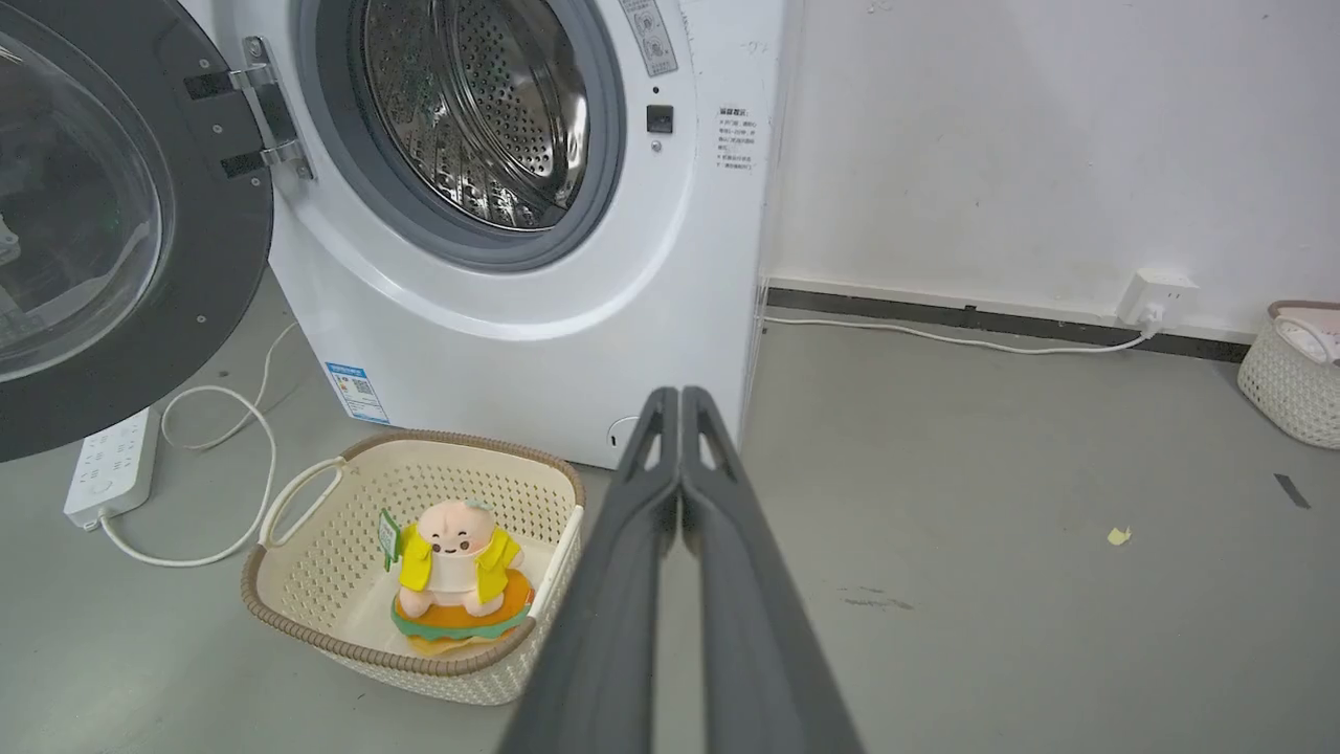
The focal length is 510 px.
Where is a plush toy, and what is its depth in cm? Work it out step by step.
Location: (458, 553)
Edge pixels: (460, 501), (460, 606)
Apparent span = 606 - 501 = 105 px
Actual span ~ 10.6 cm
Depth = focal length * actual span / apparent span = 510 * 10.6 / 105 = 51.5 cm
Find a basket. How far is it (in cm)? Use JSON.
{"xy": [318, 584], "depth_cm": 53.6}
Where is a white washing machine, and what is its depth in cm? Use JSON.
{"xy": [514, 148], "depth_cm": 85.1}
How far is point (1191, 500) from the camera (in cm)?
68.0
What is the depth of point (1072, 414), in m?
0.82
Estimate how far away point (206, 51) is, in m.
0.44
